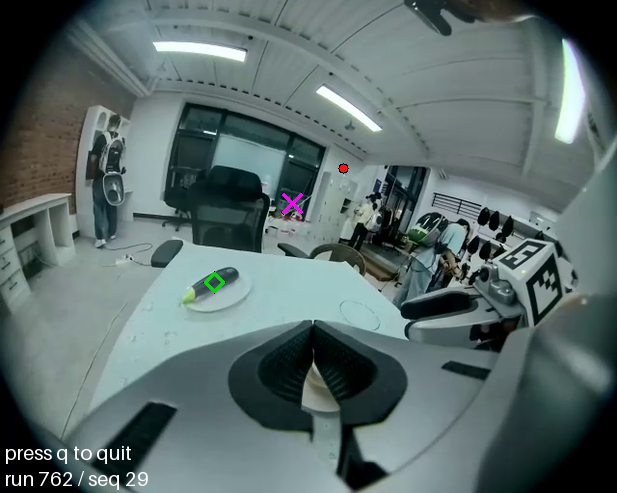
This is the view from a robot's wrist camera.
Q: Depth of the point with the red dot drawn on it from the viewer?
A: 3.68 m
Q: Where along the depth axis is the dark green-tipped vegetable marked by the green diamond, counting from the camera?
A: 0.29 m
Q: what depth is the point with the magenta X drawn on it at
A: 3.79 m
